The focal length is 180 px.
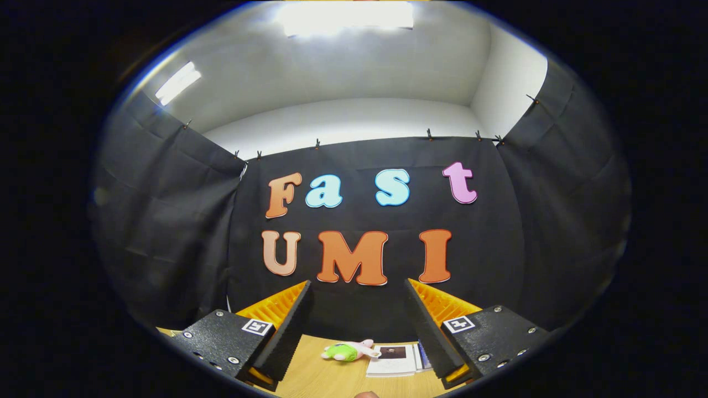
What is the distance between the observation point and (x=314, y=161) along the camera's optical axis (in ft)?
4.098

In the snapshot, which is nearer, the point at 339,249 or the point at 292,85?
the point at 339,249

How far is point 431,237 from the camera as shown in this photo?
876 mm

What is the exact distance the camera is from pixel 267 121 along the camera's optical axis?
2288mm

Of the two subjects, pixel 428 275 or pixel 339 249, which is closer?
pixel 428 275

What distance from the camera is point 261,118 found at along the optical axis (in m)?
2.371

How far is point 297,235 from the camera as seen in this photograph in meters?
1.022

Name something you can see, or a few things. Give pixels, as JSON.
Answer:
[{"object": "white printed booklet", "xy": [394, 360]}, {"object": "small green-and-pink plush toy", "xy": [348, 351]}]

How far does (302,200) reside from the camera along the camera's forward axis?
112.0 cm

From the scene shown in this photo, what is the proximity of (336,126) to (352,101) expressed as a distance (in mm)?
698

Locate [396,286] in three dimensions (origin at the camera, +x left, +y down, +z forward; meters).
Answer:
(-0.182, 0.451, 0.804)

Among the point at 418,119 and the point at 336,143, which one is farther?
the point at 418,119

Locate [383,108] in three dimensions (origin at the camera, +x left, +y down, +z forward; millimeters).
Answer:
(-325, -1549, 2156)

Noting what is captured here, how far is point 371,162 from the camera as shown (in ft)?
3.751

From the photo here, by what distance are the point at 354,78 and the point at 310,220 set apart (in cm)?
229.8

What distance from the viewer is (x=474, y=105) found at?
82.36 inches

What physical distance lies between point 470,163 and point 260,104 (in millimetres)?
3030

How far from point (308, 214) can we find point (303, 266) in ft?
1.158
